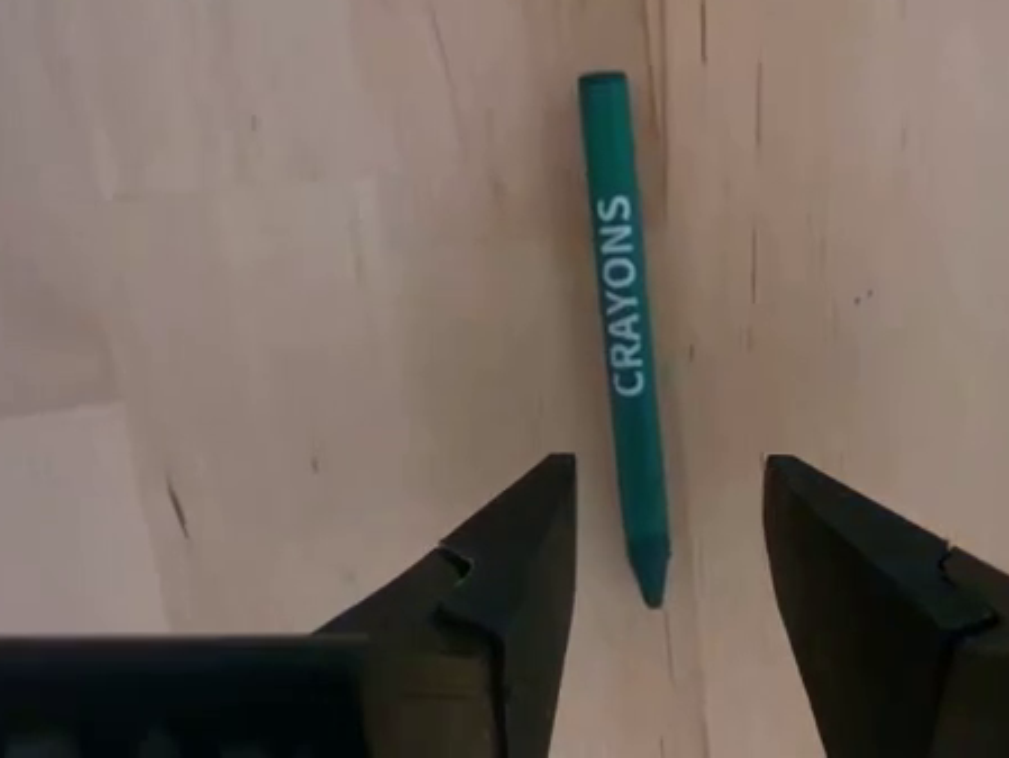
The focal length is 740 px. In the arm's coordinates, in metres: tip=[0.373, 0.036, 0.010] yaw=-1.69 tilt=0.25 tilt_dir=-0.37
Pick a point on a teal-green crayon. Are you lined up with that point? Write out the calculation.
Teal-green crayon: pixel (625, 376)
Spot straight below the gripper: (672, 462)
Error right in the image ≈ -0.008 m
Error up in the image ≈ 0.014 m
Image right, in the arm's axes = (cos(yaw), sin(yaw)) = (cos(-1.69), sin(-1.69)) = (-0.119, -0.993)
Image up, in the arm's axes = (-sin(yaw), cos(yaw)) = (0.993, -0.119)
Move = error right × image right + error up × image up = -0.008 × (-0.119, -0.993) + 0.014 × (0.993, -0.119) = (0.015, 0.006) m
New position = tip + move = (0.373, 0.036) + (0.015, 0.006) = (0.388, 0.042) m
Distance to move = √(0.015² + 0.006²) = 0.016 m
Lined up (within 0.02 m)? 0.016 < 0.02, so yes
